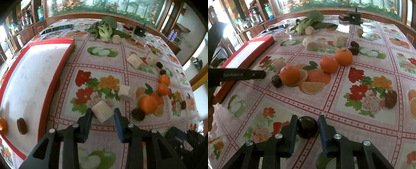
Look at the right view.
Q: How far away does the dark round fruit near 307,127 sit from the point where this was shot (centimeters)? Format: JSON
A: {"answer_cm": 10.3}
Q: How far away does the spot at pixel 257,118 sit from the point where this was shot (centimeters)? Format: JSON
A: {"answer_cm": 14.1}
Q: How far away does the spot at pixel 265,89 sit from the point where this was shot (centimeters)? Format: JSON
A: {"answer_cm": 18.1}
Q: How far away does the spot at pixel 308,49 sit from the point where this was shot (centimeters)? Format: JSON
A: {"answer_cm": 23.7}
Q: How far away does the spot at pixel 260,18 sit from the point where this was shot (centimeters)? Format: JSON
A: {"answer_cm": 131.6}
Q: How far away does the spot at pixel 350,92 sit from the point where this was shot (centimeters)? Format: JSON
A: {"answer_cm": 14.6}
